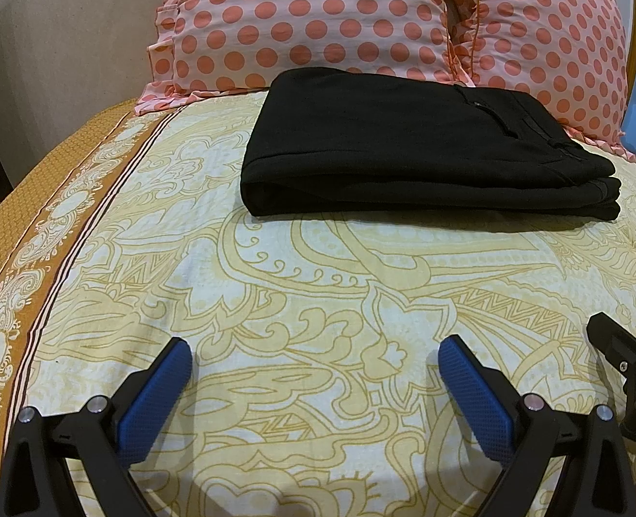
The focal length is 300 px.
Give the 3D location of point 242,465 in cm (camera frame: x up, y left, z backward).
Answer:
(-7.1, 2.6, -8.2)

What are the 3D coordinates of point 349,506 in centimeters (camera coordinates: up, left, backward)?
(-8.2, -1.0, -7.3)

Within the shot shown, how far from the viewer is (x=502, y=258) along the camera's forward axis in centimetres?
14.6

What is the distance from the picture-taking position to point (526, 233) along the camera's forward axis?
0.160 meters

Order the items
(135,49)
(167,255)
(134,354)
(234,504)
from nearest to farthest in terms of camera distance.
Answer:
(234,504) → (134,354) → (167,255) → (135,49)

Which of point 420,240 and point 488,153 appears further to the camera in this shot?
point 488,153

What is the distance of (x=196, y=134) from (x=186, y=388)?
0.244 meters

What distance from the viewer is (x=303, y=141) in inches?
7.27

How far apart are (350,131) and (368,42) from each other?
0.732 ft

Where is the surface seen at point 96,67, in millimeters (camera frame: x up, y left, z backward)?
(389, 450, -383)

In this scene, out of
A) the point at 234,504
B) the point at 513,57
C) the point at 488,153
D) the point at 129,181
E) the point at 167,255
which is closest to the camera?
the point at 234,504

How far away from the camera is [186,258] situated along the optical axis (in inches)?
5.78

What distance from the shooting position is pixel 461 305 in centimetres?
12.6

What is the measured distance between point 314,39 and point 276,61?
0.058 m

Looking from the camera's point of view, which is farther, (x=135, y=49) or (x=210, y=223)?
(x=135, y=49)

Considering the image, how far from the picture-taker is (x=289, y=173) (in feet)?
0.496

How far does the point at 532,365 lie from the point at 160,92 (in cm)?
55.1

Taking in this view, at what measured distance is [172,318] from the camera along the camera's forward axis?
0.122 metres

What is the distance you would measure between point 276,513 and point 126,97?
0.671 m

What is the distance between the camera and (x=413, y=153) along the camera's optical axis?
0.516ft

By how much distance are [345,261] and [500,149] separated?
0.511 feet

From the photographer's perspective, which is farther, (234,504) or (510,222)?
(510,222)

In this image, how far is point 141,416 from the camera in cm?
6.4
